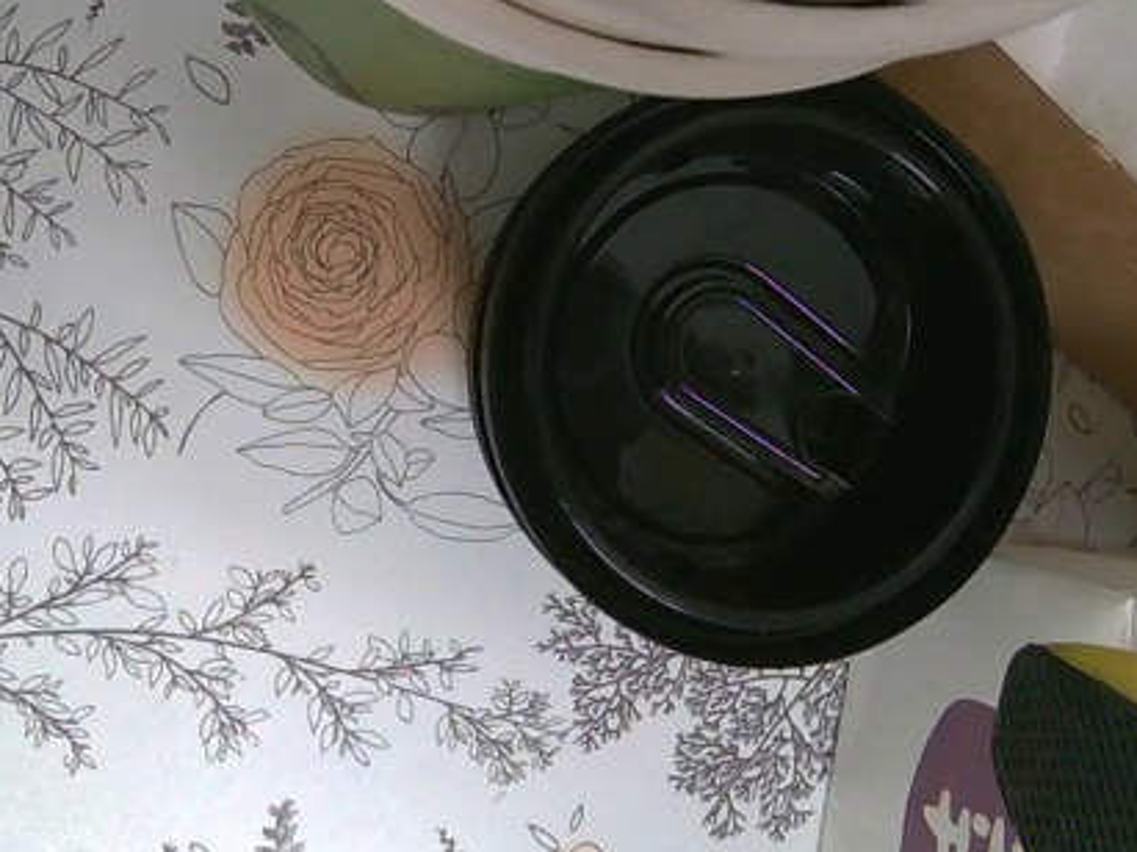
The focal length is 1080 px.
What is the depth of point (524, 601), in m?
0.189
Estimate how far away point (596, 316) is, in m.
0.173
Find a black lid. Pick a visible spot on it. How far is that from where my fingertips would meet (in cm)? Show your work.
Where the fingertips would meet: at (470, 700), depth ≈ 9.4 cm
Black lid: at (762, 338), depth ≈ 17.8 cm
Forward = object depth − fingertip depth = 17.8 − 9.4 = 8.4 cm
Right of the fingertips ≈ 5.0 cm
Down from the fingertips ≈ -2.9 cm
Distance = √(forward² + right² + down²) = √(8.4² + 5.0² + (-2.9)²) = 10.2 cm
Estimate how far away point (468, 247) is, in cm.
18.5
